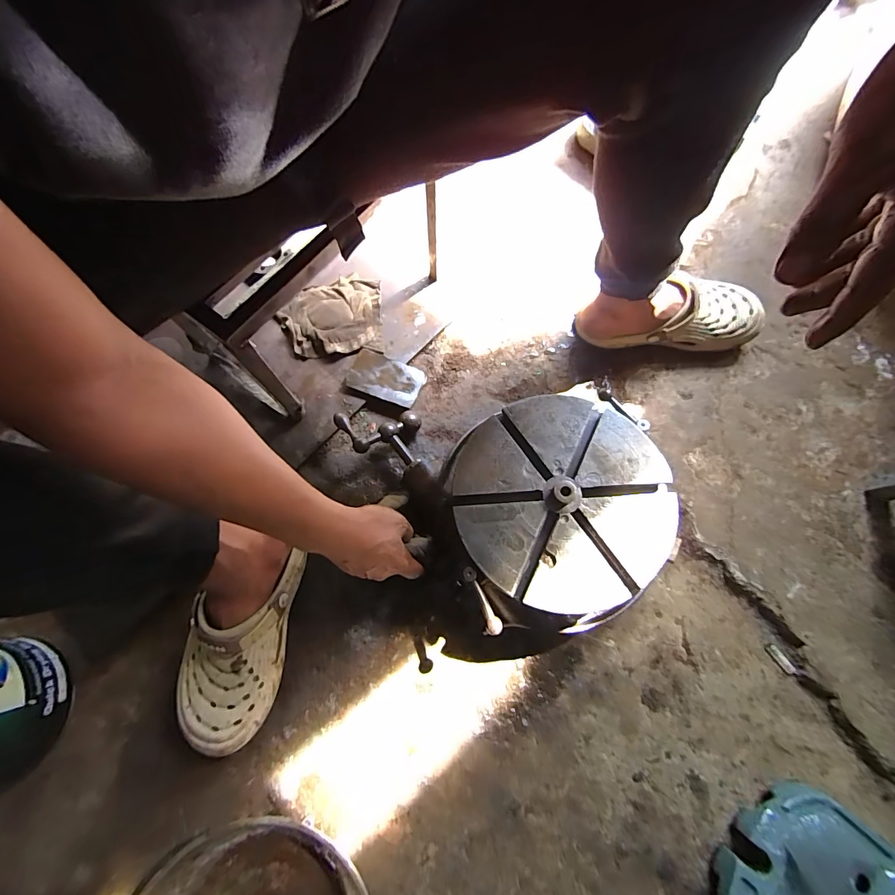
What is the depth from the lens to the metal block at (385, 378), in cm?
60.8
